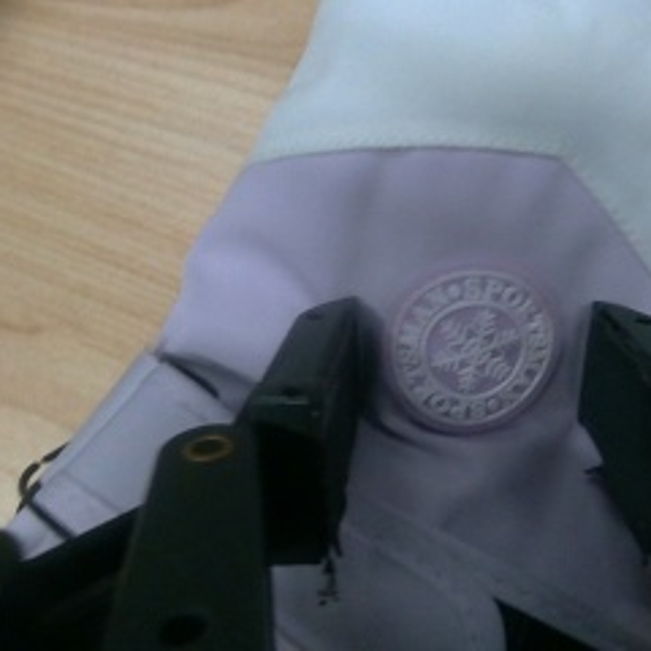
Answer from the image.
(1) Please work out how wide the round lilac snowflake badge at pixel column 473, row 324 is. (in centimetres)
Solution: Approximately 2.6 cm
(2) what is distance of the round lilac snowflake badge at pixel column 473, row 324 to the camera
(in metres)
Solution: Approximately 0.090 m
